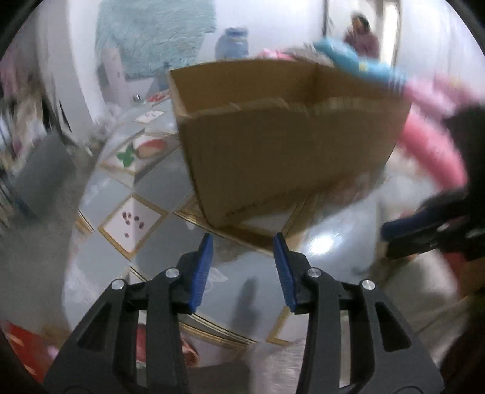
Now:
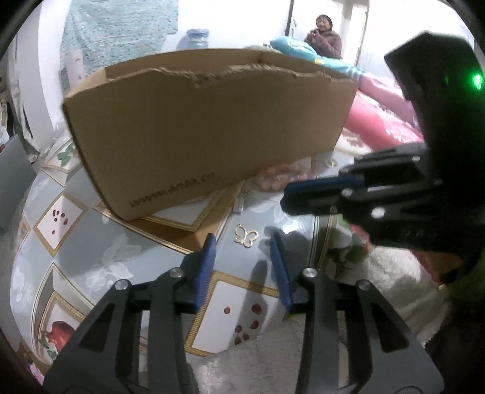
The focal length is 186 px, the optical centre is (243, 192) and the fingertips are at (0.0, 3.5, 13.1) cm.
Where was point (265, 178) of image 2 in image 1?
[337, 192]
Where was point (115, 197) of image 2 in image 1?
[216, 209]
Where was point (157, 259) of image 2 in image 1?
[251, 264]
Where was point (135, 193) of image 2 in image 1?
[233, 205]
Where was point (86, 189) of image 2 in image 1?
[161, 194]
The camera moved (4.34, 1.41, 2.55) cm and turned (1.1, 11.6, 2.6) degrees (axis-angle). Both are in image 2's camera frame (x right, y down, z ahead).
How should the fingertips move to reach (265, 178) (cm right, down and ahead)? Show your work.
Match in image 1: (337, 192)
Lens distortion: too large to triangulate
Depth by eye: about 18.7 cm
Right of the camera = (x - centre x) * depth / focal length = (265 - 243) * 18.7 / 186 = 2.2 cm
Down from the camera = (y - centre y) * depth / focal length = (178 - 192) * 18.7 / 186 = -1.4 cm
Offset = (right, down, depth) - fingertips = (2.2, -1.4, 18.7) - (0.0, 3.5, 13.1) = (2.2, -4.9, 5.6) cm
Between the fingers? no
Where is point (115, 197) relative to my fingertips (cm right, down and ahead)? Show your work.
Match in image 1: (216, 209)
Lens distortion: too large to triangulate
Depth by eye: about 11.5 cm
Right of the camera: about -9.5 cm
Down from the camera: about 0.3 cm
Offset = (right, down, depth) - fingertips = (-9.5, 0.3, 11.5) - (0.0, 3.5, 13.1) = (-9.5, -3.2, -1.6) cm
Between the fingers? no
